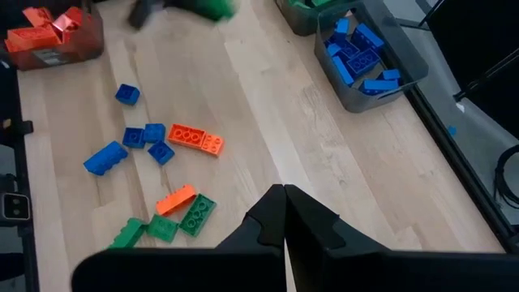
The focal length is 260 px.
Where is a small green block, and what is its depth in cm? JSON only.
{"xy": [125, 240], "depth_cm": 40.3}
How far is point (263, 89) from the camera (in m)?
0.529
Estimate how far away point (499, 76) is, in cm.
123.5
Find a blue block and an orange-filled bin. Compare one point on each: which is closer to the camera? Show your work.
Blue block: at (112, 153), depth ~ 45.0 cm
Orange-filled bin: at (60, 40), depth ~ 50.9 cm
Depths: 45.0 < 50.9
Answer: blue block
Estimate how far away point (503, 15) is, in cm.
116.9
